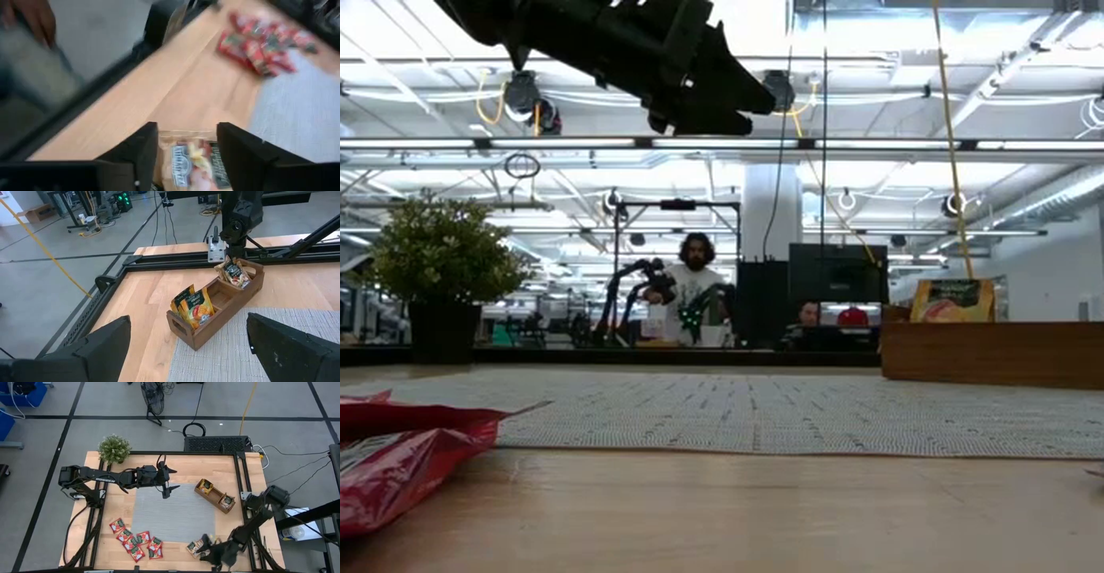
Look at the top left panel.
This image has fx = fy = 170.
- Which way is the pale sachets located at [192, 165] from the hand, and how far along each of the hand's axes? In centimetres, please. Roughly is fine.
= 1 right; 5 down; 2 forward
